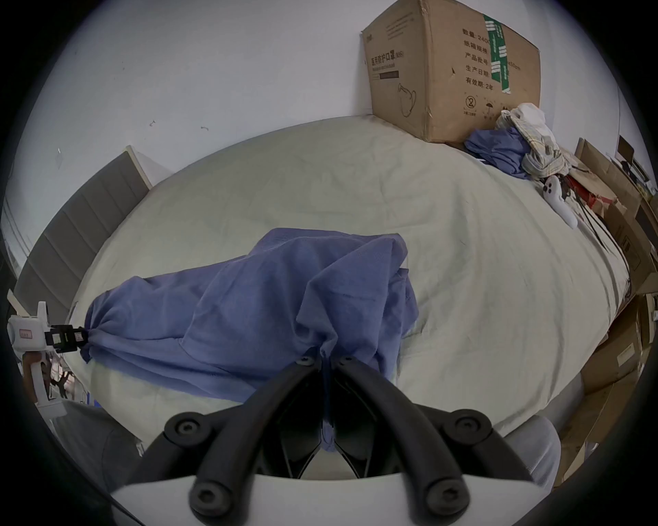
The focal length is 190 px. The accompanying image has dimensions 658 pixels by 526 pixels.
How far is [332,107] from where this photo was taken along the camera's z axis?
2.660 feet

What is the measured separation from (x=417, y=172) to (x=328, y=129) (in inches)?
19.28

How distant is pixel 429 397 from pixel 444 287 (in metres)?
0.100

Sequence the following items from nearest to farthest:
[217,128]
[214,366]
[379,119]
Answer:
[214,366]
[379,119]
[217,128]

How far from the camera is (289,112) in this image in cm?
80.7

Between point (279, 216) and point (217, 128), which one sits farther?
point (217, 128)

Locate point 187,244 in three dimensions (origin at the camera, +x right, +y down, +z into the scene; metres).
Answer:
(-0.247, -0.033, 0.282)

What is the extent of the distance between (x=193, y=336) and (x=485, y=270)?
0.292m

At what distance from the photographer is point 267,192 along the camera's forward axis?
33.4 cm

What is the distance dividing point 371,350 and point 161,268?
354 mm

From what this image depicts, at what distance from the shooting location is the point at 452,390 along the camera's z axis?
0.107m

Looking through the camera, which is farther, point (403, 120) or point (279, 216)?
point (403, 120)

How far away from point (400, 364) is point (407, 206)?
202 millimetres

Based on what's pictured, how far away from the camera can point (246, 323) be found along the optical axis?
14.1 cm

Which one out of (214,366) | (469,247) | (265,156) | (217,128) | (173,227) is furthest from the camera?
(217,128)

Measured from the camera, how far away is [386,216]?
9.40 inches

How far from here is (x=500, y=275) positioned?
0.156 meters

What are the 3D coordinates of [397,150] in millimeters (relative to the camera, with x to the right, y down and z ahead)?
(161, -269, 394)

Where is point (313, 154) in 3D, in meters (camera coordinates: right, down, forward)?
(-0.038, -0.271, 0.435)

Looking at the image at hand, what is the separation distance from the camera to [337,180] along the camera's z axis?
31.9cm

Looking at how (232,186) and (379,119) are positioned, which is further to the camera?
(379,119)

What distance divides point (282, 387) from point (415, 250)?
0.184 meters

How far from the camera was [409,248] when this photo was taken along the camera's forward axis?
201mm
